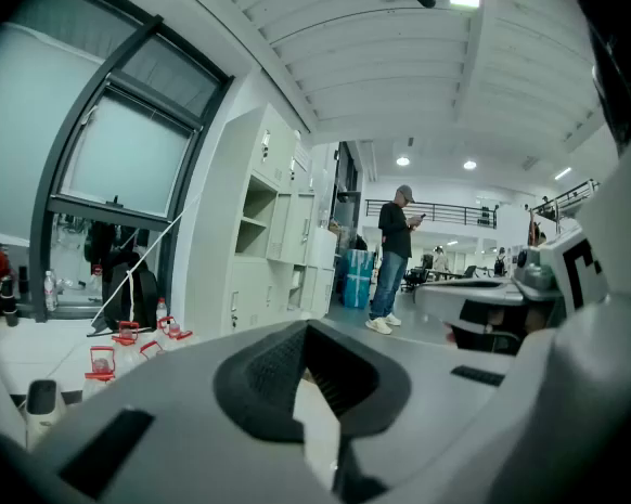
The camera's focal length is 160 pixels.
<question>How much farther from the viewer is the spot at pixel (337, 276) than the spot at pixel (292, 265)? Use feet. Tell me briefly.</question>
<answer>5.3 feet.</answer>
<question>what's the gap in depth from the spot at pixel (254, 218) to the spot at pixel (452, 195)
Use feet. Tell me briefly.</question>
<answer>Looks like 11.7 feet.</answer>
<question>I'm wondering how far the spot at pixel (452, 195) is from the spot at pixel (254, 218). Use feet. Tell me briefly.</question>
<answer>21.4 feet or so.</answer>
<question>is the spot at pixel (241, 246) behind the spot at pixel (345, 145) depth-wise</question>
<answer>No.</answer>
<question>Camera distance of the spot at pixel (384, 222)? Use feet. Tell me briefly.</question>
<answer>Approximately 5.8 feet.</answer>
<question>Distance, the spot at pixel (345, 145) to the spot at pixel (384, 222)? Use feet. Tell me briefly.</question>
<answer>Roughly 13.4 feet in a straight line.</answer>
